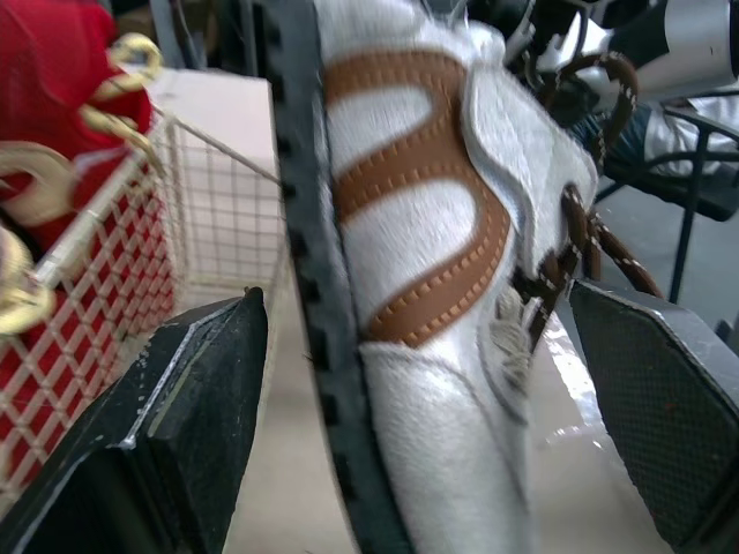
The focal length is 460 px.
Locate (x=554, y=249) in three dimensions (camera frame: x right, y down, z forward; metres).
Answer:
(0.045, -0.006, 0.111)

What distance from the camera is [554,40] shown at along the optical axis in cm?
31.7

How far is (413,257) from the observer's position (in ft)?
0.27

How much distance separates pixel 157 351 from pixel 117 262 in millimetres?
145

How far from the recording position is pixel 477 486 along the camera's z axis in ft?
0.26

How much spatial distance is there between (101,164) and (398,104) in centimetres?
14.0

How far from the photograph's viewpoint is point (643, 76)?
1.011 ft

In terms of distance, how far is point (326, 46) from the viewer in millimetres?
82

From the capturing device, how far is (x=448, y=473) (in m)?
0.08

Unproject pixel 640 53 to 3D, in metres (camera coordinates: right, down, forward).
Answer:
(0.181, -0.148, 0.305)

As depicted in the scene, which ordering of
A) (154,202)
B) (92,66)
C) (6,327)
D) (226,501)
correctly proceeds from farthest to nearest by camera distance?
1. (154,202)
2. (92,66)
3. (6,327)
4. (226,501)

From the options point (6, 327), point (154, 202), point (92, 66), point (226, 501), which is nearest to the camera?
point (226, 501)

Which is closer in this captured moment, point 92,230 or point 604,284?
point 604,284

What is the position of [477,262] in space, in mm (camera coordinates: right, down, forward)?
(20, -2, 87)

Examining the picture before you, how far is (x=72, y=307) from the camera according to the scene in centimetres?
14.9

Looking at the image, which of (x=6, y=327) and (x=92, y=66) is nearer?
(x=6, y=327)

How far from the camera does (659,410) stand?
0.230 feet

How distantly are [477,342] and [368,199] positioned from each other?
33mm

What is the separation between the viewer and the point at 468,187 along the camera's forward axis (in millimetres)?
90

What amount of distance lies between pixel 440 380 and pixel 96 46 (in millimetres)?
163

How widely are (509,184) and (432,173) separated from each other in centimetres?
2.0

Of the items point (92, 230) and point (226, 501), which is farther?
point (92, 230)
